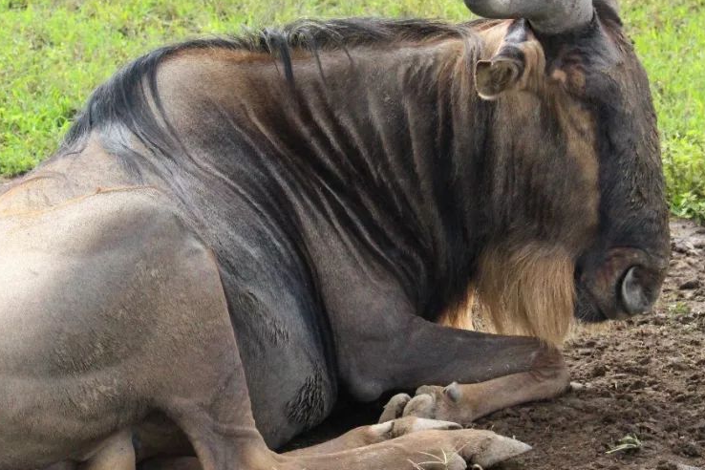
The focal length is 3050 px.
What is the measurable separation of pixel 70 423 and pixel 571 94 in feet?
8.15

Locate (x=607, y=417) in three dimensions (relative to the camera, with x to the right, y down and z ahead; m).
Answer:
(0.90, 0.65, 10.78)

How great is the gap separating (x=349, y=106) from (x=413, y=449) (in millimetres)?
1945

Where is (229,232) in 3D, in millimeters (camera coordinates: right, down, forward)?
(-424, -8, 10511)

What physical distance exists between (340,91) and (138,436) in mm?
2203

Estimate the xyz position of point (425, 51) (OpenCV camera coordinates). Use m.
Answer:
(0.27, -0.69, 11.41)

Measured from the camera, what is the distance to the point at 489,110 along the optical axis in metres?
11.0

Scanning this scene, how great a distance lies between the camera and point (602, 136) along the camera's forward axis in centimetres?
1070

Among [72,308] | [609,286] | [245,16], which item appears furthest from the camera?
[245,16]

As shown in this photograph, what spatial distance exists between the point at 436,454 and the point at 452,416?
1038 millimetres

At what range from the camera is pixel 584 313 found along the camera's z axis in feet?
36.7

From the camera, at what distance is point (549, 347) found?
11.3 metres

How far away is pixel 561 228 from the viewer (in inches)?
435

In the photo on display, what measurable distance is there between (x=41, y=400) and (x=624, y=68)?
2.73 meters

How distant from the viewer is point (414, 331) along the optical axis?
36.4ft

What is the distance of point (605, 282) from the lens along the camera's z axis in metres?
10.9

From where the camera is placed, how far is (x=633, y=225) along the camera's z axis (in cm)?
1075

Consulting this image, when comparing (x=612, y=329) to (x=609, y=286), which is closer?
(x=609, y=286)

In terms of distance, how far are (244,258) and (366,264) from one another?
2.73ft

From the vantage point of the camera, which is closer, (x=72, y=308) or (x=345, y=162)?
(x=72, y=308)

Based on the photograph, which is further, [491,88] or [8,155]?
[8,155]

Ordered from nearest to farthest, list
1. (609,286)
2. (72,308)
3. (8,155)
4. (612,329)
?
(72,308)
(609,286)
(612,329)
(8,155)

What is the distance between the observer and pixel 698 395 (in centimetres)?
1116
